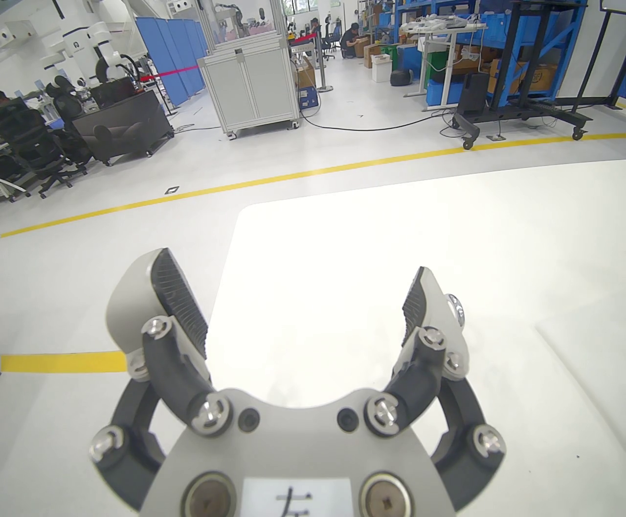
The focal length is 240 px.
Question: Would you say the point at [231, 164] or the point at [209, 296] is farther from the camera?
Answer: The point at [231, 164].

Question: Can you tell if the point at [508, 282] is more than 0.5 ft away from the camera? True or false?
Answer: True.

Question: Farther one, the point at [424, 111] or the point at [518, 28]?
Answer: The point at [424, 111].

